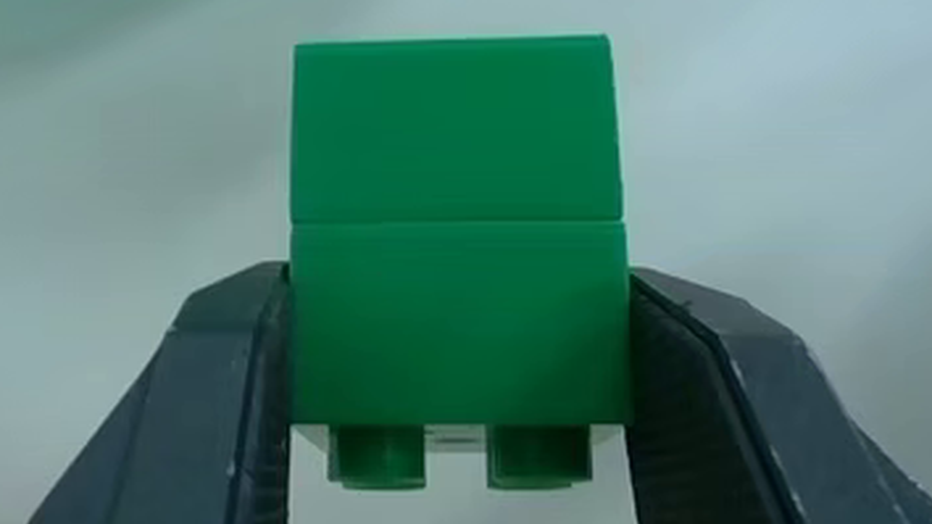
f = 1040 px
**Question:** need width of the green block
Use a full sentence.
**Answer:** The real width of the green block is roughly 30 mm.

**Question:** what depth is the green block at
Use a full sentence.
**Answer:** In camera coordinates, the green block has a depth of 93 mm.

